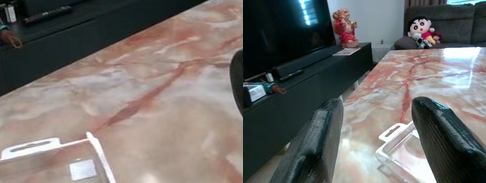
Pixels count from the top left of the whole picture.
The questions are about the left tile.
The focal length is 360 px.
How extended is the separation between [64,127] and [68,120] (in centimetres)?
1.2

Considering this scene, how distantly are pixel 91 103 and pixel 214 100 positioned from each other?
11.8cm

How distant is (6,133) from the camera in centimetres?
33.3

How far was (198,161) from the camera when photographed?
274mm

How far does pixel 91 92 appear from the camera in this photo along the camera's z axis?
38.8 cm

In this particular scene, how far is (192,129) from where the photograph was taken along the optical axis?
31.0 cm

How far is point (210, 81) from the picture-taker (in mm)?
382

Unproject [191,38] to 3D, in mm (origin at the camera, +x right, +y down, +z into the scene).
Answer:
(92, -71, 498)

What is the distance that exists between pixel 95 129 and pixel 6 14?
958 millimetres

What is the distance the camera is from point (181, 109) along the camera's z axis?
340mm

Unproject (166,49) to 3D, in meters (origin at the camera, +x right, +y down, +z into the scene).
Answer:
(0.055, -0.054, 0.473)

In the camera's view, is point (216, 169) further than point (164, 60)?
No

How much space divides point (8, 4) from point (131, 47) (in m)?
0.836

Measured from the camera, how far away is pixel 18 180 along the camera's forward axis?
27.0 centimetres

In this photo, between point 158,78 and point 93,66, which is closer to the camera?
point 158,78

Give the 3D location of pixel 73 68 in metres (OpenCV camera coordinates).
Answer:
(-0.062, -0.030, 0.455)

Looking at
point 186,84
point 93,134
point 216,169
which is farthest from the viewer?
point 186,84

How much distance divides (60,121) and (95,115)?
1.36 inches

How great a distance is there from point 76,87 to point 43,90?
39 millimetres

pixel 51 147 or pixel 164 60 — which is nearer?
pixel 51 147

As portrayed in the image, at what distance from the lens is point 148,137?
1.006ft

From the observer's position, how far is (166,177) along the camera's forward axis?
261 millimetres

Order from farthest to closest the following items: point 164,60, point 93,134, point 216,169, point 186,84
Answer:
point 164,60, point 186,84, point 93,134, point 216,169
